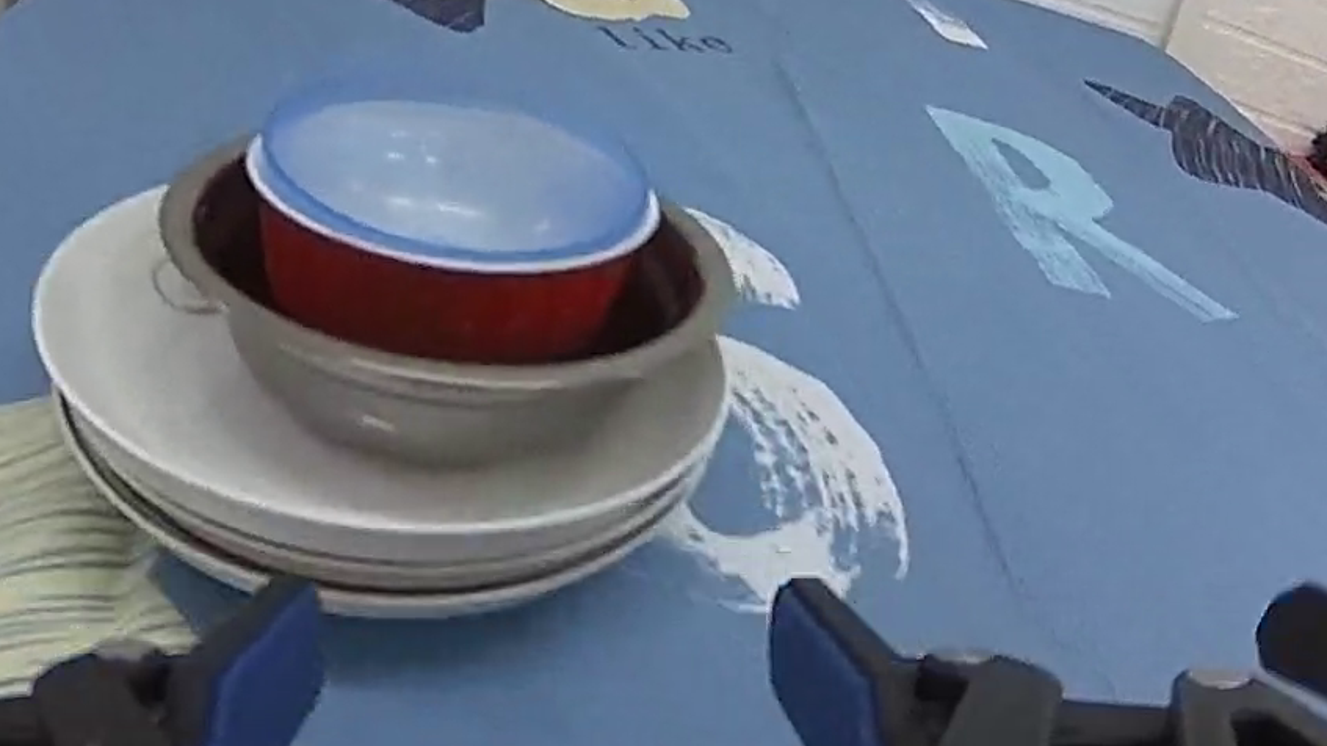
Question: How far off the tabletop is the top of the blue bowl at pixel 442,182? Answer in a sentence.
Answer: Its top is 7.9 cm up.

